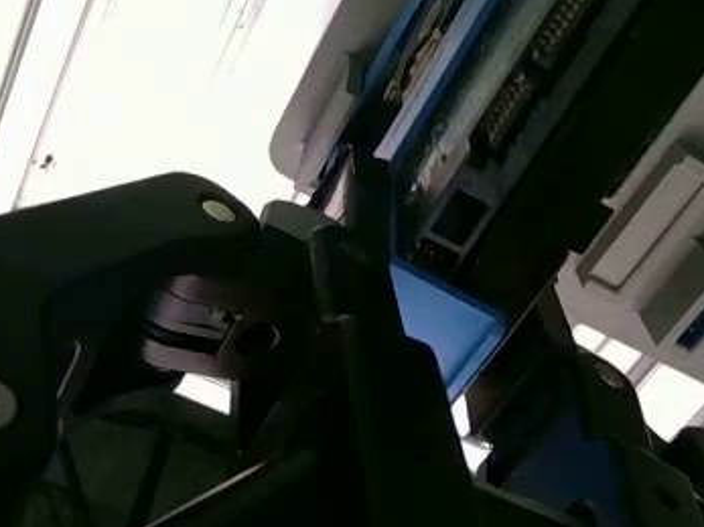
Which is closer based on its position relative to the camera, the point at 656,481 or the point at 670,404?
the point at 656,481

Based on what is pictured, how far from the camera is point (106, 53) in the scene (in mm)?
265

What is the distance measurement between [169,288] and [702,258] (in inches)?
8.78

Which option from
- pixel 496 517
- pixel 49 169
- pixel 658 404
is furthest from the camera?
pixel 658 404

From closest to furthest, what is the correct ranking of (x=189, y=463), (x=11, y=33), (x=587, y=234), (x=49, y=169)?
(x=587, y=234), (x=11, y=33), (x=49, y=169), (x=189, y=463)

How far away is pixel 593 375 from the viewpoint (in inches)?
4.71

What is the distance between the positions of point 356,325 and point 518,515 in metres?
0.029

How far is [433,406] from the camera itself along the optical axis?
0.291ft

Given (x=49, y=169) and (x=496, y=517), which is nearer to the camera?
(x=496, y=517)

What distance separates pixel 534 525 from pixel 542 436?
0.117 feet

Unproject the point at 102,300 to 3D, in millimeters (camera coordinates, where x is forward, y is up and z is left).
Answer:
(92, -4, 28)

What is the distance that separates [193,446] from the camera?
139.5cm

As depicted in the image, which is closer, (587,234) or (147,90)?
(587,234)

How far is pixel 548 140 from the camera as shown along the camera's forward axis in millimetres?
114

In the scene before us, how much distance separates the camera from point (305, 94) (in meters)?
0.265

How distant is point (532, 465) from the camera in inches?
4.73

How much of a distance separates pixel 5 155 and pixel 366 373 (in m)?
0.235

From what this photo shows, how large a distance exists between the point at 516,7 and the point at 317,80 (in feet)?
0.465

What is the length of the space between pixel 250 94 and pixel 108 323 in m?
0.186

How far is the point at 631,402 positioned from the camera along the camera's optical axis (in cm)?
11.7

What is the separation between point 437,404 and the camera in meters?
0.089

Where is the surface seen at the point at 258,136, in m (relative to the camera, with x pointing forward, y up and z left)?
(0.277, 0.043, 0.032)

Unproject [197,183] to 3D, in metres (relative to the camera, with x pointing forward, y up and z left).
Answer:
(0.116, 0.011, 0.022)
